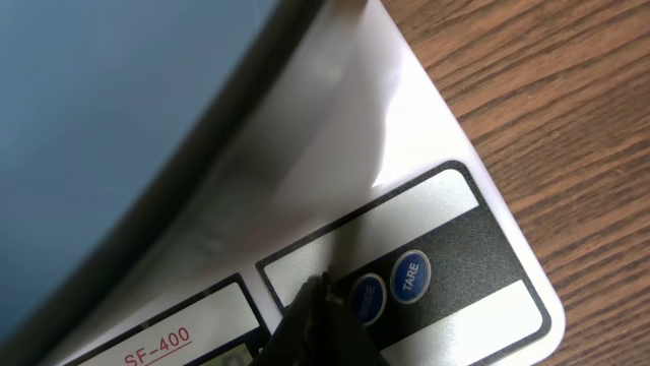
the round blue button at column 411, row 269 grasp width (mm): 11
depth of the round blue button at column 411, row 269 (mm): 96
